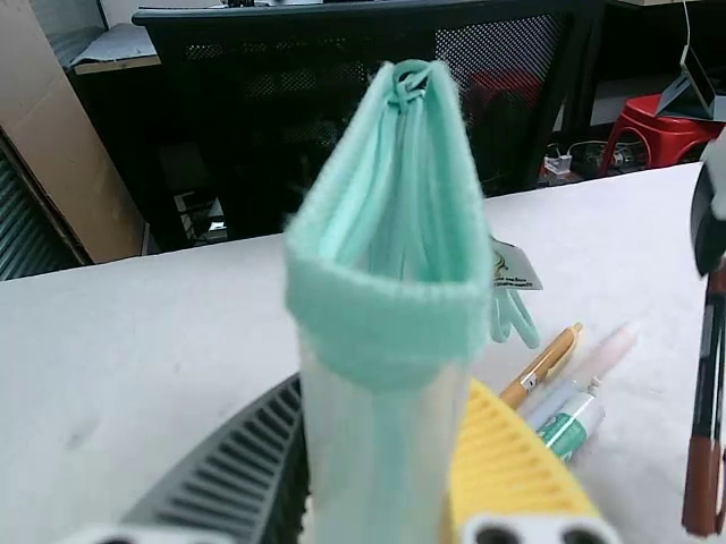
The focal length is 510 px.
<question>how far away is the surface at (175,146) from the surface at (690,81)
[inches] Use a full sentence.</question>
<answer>A string stretched from the surface at (690,81) to the surface at (175,146) would measure 60.8 in.</answer>
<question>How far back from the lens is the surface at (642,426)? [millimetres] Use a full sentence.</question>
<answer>The estimated depth of the surface at (642,426) from the camera is 287 mm.</answer>
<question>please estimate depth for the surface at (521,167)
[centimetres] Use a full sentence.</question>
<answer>The surface at (521,167) has a depth from the camera of 70.0 cm.</answer>
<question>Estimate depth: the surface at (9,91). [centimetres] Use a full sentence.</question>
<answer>Looking through the camera, the surface at (9,91) is about 86.7 cm away.</answer>
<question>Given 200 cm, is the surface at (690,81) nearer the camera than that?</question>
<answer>yes</answer>
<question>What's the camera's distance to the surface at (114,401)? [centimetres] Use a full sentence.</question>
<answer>Along the camera's viewing axis, the surface at (114,401) is 33.4 cm out.</answer>
